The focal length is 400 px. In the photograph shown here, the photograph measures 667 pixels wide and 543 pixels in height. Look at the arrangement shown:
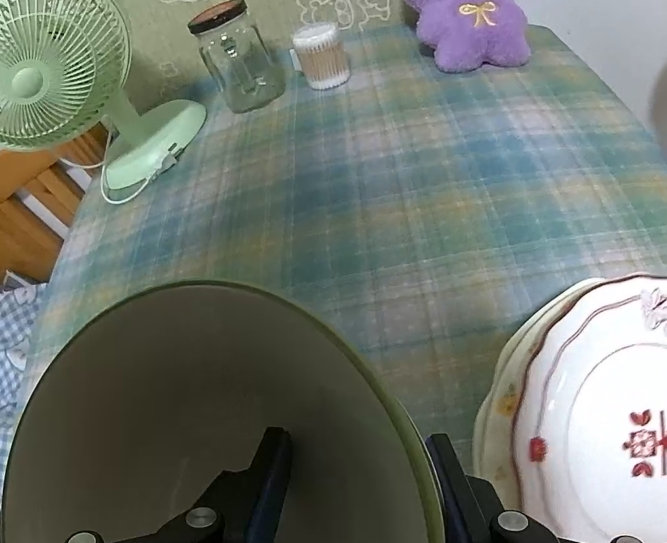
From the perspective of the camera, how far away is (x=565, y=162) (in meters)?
0.302

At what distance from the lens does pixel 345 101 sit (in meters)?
0.429

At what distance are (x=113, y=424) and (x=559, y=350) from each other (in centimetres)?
18.9

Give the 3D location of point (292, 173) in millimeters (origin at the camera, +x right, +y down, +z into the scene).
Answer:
(-39, -94, 377)

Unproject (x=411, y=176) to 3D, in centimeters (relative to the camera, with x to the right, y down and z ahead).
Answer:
(6.5, -8.2, 33.3)

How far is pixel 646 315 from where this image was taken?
0.557 feet

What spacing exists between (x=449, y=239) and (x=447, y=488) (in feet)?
0.747

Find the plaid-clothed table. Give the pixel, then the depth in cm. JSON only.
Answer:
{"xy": [424, 206], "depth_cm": 31.0}

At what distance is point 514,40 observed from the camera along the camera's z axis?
37.9cm

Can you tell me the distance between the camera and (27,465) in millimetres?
86

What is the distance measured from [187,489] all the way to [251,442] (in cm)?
3.2

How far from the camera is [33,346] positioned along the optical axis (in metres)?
0.364

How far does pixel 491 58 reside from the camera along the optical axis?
1.314ft

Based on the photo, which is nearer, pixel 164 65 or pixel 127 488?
pixel 127 488

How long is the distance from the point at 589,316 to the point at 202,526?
191 millimetres

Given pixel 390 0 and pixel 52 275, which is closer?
pixel 52 275

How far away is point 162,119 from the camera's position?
1.663ft

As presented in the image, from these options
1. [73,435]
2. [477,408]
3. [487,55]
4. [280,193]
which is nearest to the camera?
[73,435]
